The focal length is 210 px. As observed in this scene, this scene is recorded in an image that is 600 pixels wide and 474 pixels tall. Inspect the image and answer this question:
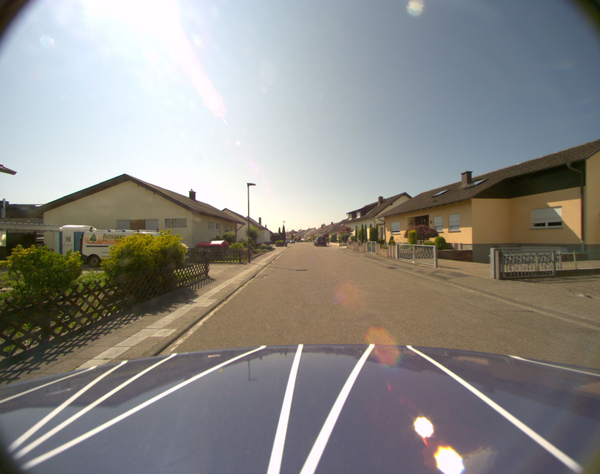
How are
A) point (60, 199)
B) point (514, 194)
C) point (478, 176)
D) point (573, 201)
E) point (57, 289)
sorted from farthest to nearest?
1. point (478, 176)
2. point (60, 199)
3. point (514, 194)
4. point (573, 201)
5. point (57, 289)

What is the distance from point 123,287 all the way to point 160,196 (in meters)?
13.9

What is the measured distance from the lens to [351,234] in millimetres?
42446

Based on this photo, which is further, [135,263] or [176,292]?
[176,292]

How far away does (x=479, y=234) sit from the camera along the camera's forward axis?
1490 centimetres

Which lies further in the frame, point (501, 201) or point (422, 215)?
point (422, 215)

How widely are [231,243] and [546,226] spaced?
73.4 feet

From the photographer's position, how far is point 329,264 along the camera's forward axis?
1280 cm

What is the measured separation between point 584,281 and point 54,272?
48.9 feet

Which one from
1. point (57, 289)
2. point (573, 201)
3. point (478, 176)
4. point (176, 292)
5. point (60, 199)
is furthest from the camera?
point (478, 176)

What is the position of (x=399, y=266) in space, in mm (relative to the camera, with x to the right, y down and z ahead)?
(5460, 1488, 11677)

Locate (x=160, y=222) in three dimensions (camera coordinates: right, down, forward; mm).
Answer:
(-11127, -1326, 16653)

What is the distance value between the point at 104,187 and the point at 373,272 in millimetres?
20407

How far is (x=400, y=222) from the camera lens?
2283 centimetres

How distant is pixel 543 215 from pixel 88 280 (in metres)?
23.0

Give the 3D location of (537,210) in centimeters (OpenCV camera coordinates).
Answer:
(1541, -187, 1375)

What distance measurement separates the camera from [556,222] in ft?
42.2

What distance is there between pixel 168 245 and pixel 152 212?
42.5ft

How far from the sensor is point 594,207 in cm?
1168

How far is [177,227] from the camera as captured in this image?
1710 centimetres

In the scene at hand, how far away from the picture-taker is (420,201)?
73.4ft

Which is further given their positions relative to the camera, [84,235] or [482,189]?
[482,189]

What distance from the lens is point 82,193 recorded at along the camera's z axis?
52.9 feet
